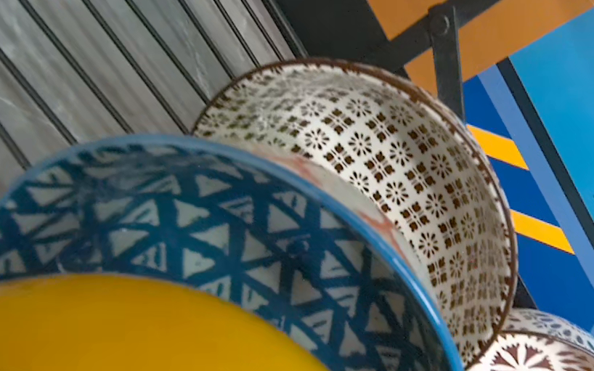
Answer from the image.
If I drew a straight line from the surface at (x=508, y=257) to the surface at (x=473, y=147), how long would it be? (in cm) Roughly is fine.
Roughly 4 cm
What distance separates the surface at (x=508, y=257) from the camera? (in cm) Roughly is fine.
Roughly 17 cm
Can you measure the surface at (x=566, y=70) to the surface at (x=86, y=133)? (in cm) Roughly is fine.
Roughly 29 cm
Identify the one closer to the camera: the surface at (x=566, y=70) or the surface at (x=86, y=133).
The surface at (x=86, y=133)
So how far is the surface at (x=42, y=126) from the surface at (x=574, y=234)? (in cm) Roughly is fine.
Roughly 36 cm
Tell me how far into the scene the surface at (x=561, y=111) sits, measured from the camera. (in cm) Roughly is fine.
Roughly 32 cm
Camera-to-surface at (x=42, y=126) range? (in cm) Roughly is fine.
Roughly 19 cm
